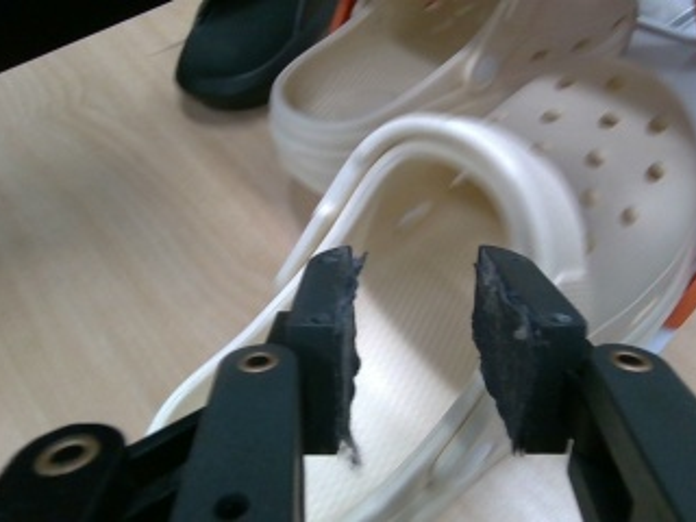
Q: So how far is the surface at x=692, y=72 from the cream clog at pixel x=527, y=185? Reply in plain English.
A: The distance separating the surface at x=692, y=72 and the cream clog at pixel x=527, y=185 is roughly 243 mm.
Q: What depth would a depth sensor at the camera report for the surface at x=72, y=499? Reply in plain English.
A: The surface at x=72, y=499 sits 53 mm from the camera.
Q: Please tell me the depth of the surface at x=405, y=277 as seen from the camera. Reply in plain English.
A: Seen from the camera, the surface at x=405, y=277 lies at a depth of 232 mm.
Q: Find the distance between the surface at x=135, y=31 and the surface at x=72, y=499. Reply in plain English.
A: From the surface at x=135, y=31 to the surface at x=72, y=499 it is 449 mm.
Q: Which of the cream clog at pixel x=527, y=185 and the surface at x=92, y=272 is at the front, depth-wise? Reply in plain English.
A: Comparing the cream clog at pixel x=527, y=185 and the surface at x=92, y=272, the smaller distance from the camera belongs to the cream clog at pixel x=527, y=185.
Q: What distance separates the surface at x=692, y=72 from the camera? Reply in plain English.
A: The scene depth at the surface at x=692, y=72 is 291 mm.
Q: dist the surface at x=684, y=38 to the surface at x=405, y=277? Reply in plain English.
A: The distance from the surface at x=684, y=38 to the surface at x=405, y=277 is 274 mm.
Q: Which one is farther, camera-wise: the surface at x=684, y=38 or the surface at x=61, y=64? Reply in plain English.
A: Of the surface at x=684, y=38 and the surface at x=61, y=64, the camera is farther from the surface at x=61, y=64.
